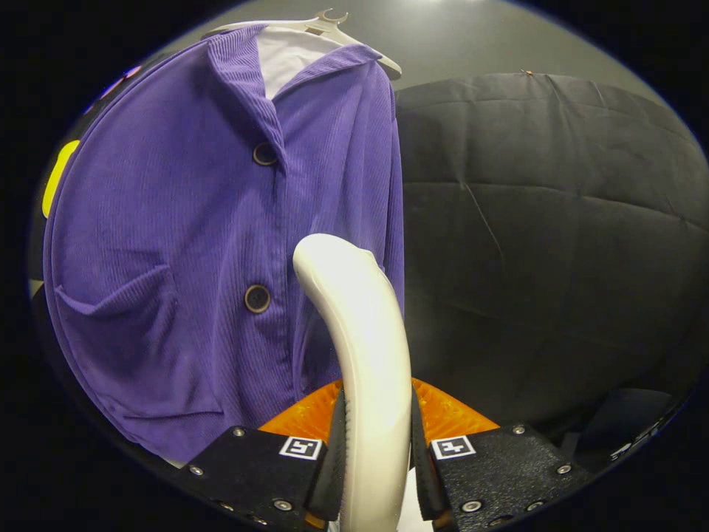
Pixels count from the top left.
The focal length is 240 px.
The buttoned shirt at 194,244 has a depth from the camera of 13.7 centimeters.
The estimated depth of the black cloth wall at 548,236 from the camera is 42.3 centimeters.
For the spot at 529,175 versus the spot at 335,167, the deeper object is the spot at 529,175.
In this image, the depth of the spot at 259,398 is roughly 15.1 centimeters.
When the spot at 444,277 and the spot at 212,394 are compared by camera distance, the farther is the spot at 444,277.
